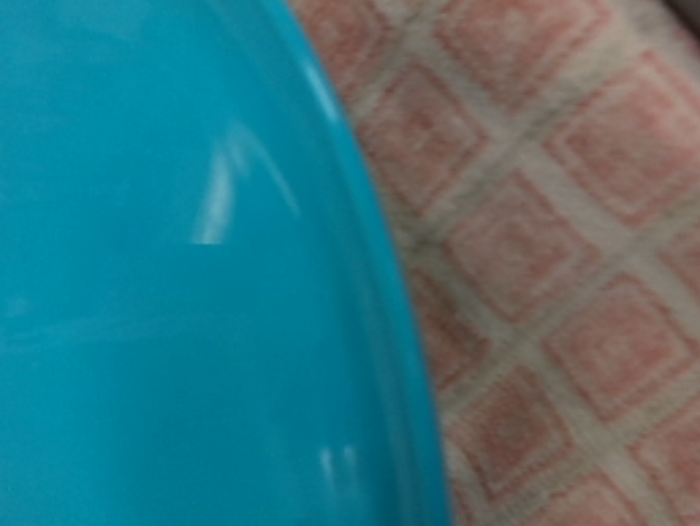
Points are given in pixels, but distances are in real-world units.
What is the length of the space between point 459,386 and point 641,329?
0.096 feet

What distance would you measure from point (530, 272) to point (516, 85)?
27mm

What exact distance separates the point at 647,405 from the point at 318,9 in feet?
0.254

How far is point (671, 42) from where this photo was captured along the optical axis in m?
0.109

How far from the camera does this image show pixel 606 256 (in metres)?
0.119

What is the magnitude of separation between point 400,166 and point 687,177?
0.138 ft

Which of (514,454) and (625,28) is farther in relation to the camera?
(514,454)

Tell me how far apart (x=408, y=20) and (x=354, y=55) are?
0.011 metres

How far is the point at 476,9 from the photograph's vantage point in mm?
116

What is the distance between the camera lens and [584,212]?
11.7cm

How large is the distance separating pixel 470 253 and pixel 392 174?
1.8cm

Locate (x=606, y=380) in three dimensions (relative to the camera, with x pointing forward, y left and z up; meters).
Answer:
(0.124, -0.039, -0.018)

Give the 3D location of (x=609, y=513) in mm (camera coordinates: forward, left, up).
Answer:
(127, -40, -39)

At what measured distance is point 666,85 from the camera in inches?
4.27

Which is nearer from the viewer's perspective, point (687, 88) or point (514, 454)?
point (687, 88)

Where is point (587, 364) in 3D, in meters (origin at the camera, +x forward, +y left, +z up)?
(0.125, -0.036, -0.015)

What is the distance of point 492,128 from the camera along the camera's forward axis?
11.9cm

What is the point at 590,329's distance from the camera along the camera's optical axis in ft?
0.406

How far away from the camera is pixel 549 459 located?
0.422 ft

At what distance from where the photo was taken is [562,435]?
12.7cm

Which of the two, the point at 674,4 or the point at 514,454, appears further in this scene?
the point at 514,454
